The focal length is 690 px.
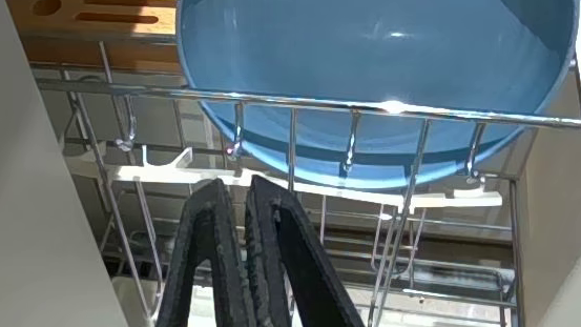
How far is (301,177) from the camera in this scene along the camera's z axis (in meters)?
0.430

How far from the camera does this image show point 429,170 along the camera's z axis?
0.411 m

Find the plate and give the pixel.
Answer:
(380, 18)

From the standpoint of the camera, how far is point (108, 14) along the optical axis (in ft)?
1.455

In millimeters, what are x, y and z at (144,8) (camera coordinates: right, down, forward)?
(-96, -100, 444)

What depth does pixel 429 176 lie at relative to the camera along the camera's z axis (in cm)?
41.0

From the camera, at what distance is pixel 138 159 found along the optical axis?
46.6cm

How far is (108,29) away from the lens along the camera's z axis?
1.427 ft

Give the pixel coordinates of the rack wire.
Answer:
(307, 103)

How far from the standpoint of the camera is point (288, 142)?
1.371 feet

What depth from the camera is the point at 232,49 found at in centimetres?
40.5
